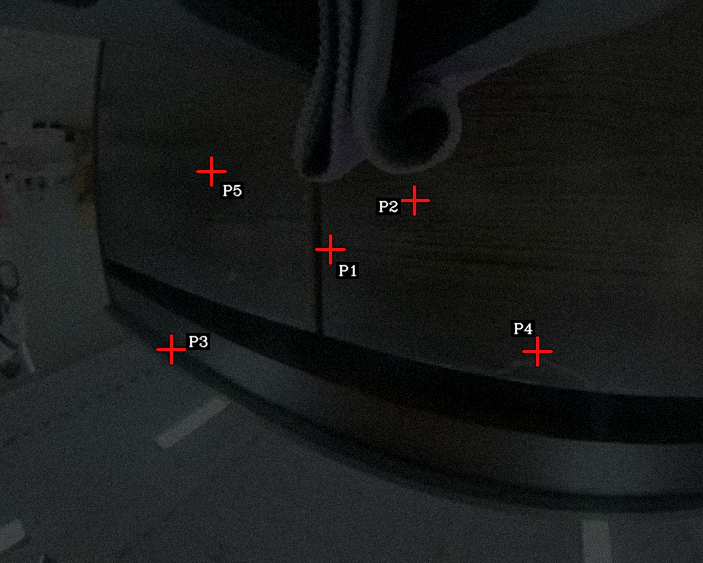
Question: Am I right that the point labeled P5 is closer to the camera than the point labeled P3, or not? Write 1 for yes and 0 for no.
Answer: 1

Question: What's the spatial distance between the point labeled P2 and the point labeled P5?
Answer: 15.0 centimetres

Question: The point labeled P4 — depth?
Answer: 12.0 centimetres

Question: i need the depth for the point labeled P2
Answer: 12.7 centimetres

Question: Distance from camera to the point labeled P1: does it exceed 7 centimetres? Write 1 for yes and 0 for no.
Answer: 1

